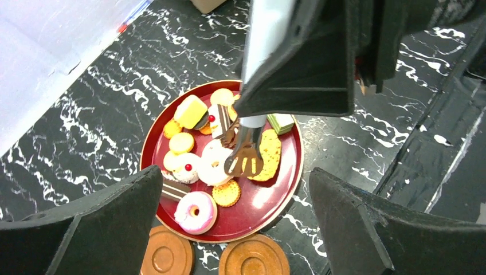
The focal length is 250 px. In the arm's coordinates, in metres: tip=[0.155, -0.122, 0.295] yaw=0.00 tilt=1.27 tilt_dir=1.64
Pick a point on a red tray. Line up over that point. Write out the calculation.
Red tray: pixel (265, 197)
Going straight down, the gripper lands at: (269, 214)
Offset right in the image: about -0.006 m
Offset up in the image: about 0.027 m
Image right, in the arm's axes = (cos(yaw), sin(yaw)) = (cos(0.00), sin(0.00)) = (1.000, 0.000)
Image up, in the arm's axes = (-sin(yaw), cos(yaw)) = (0.000, 1.000)
Move = offset right * image right + offset up * image up = -0.006 * (1.000, 0.000) + 0.027 * (0.000, 1.000) = (-0.006, 0.027) m
Goal = tip + move = (0.155, -0.122) + (-0.006, 0.027) = (0.149, -0.095) m
Distance to move = sqrt((-0.006)^2 + 0.027^2) = 0.028 m
Lined up already (within 0.02 m)? 0.028 >= 0.02, so no
